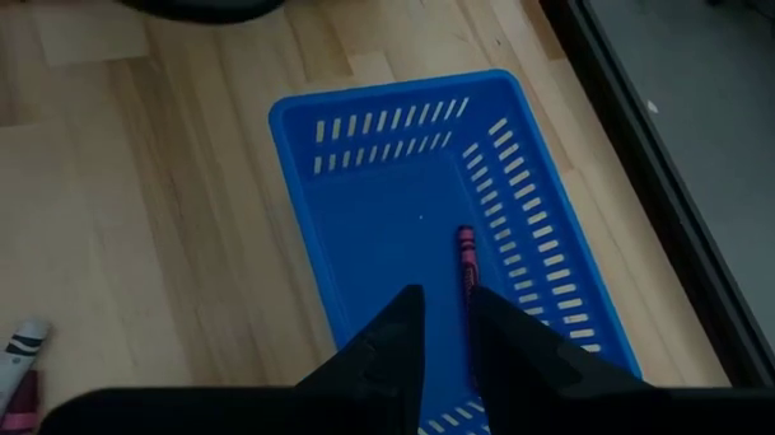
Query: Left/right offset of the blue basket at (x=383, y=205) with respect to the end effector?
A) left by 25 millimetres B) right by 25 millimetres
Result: A
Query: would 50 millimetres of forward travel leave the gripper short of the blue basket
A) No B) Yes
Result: B
